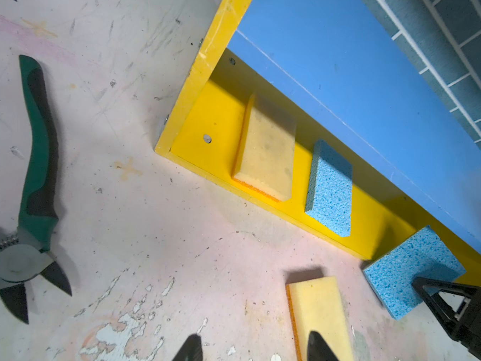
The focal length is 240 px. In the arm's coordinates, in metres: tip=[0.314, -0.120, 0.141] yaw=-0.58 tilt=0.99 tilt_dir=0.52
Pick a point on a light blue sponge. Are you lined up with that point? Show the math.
Light blue sponge: at (328, 190)
Spot straight below the gripper: (157, 324)
Gap right in the image ≈ 0.200 m
Gap up in the image ≈ 0.150 m
Image right, in the arm's axes = (cos(yaw), sin(yaw)) = (cos(-0.58), sin(-0.58)) = (0.836, -0.548)
Image up, in the arm's axes = (-sin(yaw), cos(yaw)) = (0.548, 0.836)
Move = gap right × image right + gap up × image up = 0.200 × (0.836, -0.548) + 0.150 × (0.548, 0.836) = (0.249, 0.016) m
Target = tip + move = (0.314, -0.120) + (0.249, 0.016) = (0.563, -0.104) m
Distance to move = √(0.249² + 0.016²) = 0.250 m
Lined up (within 0.02 m)? 0.250 ≥ 0.02, so no
